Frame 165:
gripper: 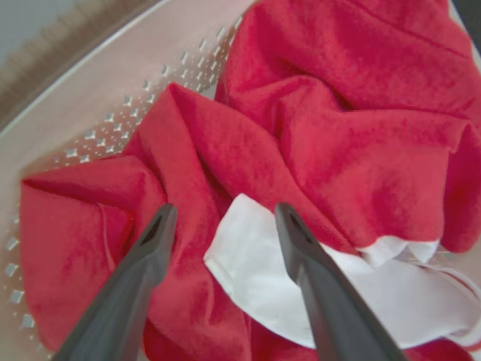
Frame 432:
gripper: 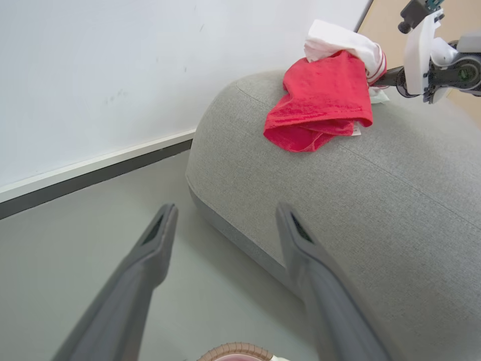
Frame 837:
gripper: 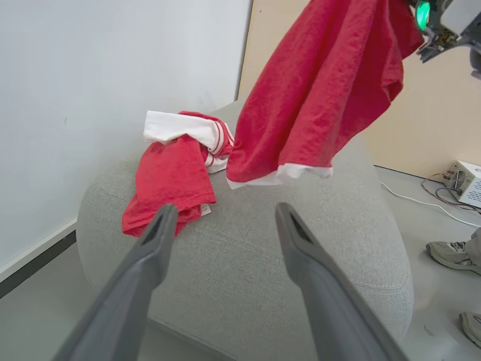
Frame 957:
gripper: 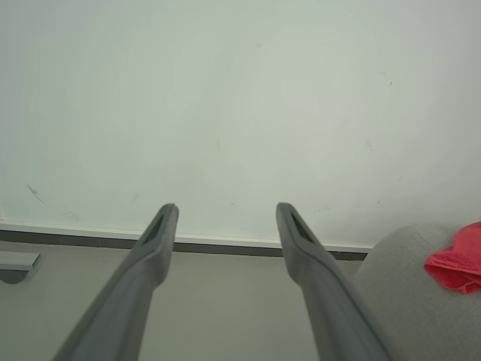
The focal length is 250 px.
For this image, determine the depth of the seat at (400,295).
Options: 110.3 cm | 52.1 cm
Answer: 52.1 cm
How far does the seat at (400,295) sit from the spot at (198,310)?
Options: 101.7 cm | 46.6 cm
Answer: 46.6 cm
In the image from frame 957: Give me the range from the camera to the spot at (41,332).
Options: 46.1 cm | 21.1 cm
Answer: 46.1 cm
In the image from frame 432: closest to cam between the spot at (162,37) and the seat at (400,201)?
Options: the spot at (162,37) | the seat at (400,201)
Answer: the seat at (400,201)
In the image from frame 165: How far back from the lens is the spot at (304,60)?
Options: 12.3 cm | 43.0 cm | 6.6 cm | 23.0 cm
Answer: 12.3 cm
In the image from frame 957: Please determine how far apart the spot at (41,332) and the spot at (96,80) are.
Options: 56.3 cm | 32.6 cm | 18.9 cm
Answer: 56.3 cm
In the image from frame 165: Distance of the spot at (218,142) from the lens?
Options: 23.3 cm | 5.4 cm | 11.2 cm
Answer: 11.2 cm
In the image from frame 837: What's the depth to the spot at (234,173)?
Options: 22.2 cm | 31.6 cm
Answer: 31.6 cm
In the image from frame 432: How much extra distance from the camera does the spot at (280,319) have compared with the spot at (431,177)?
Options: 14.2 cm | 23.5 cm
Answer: 14.2 cm
